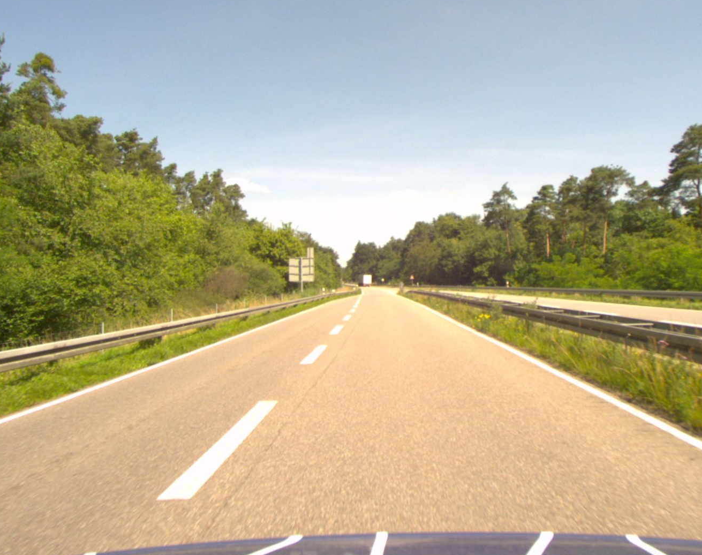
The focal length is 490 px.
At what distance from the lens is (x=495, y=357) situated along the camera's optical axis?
1044 cm

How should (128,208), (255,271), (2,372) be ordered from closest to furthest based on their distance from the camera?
(2,372)
(128,208)
(255,271)

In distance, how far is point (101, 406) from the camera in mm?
7456

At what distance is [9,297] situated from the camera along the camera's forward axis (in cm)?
1613

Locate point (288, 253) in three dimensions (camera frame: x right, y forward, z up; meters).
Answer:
(-6.45, 52.73, 2.52)

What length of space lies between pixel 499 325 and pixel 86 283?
14.7 m

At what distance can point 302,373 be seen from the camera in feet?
31.0

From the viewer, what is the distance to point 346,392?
757 centimetres

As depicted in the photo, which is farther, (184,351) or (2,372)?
(184,351)

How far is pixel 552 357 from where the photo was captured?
8790 mm

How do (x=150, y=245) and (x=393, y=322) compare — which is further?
(x=150, y=245)

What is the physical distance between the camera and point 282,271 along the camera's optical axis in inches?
2066

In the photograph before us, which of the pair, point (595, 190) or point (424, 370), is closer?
point (424, 370)

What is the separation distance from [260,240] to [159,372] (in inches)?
1705

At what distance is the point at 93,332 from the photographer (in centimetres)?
2006

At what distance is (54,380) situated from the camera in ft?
28.5

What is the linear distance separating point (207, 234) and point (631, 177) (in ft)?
176

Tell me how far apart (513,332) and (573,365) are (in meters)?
4.26

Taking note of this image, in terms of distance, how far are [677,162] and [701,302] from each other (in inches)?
1362

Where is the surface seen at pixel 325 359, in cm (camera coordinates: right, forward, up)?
(-52, 1100, -187)

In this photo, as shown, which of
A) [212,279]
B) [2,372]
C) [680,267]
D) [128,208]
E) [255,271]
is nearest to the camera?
[2,372]

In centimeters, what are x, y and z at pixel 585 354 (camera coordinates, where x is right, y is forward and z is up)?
(440, 878, -144)

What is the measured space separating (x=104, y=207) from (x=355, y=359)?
72.5 feet
